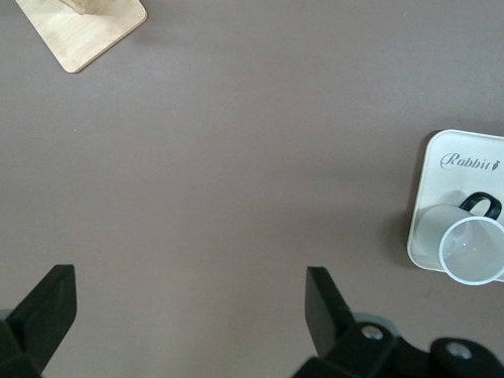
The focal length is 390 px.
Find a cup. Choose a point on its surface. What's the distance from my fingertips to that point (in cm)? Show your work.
Where the fingertips would meet: at (190, 288), depth: about 16.4 cm
Cup: at (470, 244), depth: about 59.8 cm
Ahead = object depth - fingertip depth = 59.8 - 16.4 = 43.4 cm
Right of the fingertips: about 40.5 cm
Down from the fingertips: about 9.8 cm
Total distance = sqrt(ahead^2 + right^2 + down^2) = sqrt(43.4^2 + 40.5^2 + 9.8^2) = 60.2 cm
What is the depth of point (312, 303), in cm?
13.9
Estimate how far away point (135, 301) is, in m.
0.655
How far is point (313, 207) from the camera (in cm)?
62.3
